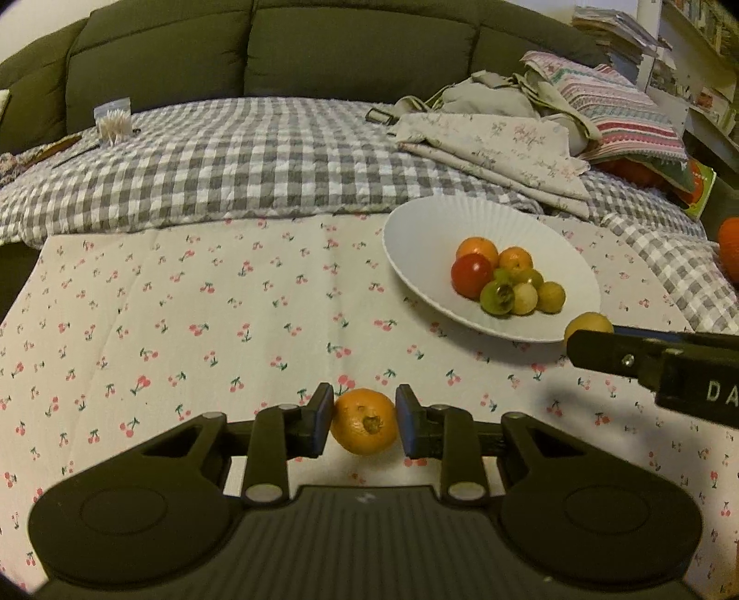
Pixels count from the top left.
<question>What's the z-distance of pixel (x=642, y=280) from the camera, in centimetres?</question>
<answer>Around 33.2 cm.</answer>
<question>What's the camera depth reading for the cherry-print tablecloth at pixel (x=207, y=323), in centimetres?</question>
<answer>That's 26.0 cm.</answer>
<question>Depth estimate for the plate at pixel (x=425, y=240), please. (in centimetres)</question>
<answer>About 33.5 cm from the camera.</answer>
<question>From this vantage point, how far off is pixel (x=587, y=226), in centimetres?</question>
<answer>Its depth is about 41.0 cm.</answer>
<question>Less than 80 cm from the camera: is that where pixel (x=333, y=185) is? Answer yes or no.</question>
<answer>Yes</answer>
